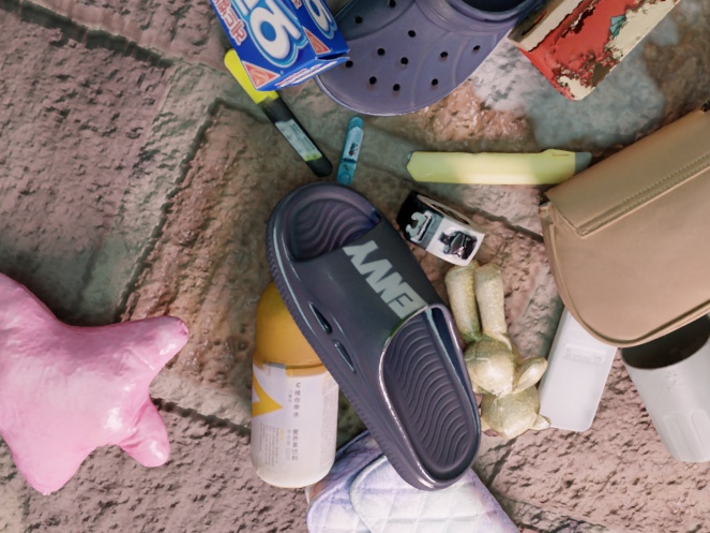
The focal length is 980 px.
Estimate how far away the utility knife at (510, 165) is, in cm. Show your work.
Edges: (406, 169), (588, 165)
Real span across the view ≈ 14.8 cm
Span in the image = √((588 − 406)² + (169 − 165)²) = 182 px
Depth = focal length × real span ÷ span in the image = 980 × 14.8 ÷ 182 = 79.7 cm
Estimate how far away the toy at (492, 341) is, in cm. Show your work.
Edges: (471, 262), (519, 436)
Real span across the view ≈ 15.0 cm
Span in the image = √((519 − 471)² + (436 − 262)²) = 180 px
Depth = focal length × real span ÷ span in the image = 980 × 15.0 ÷ 180 = 81.7 cm
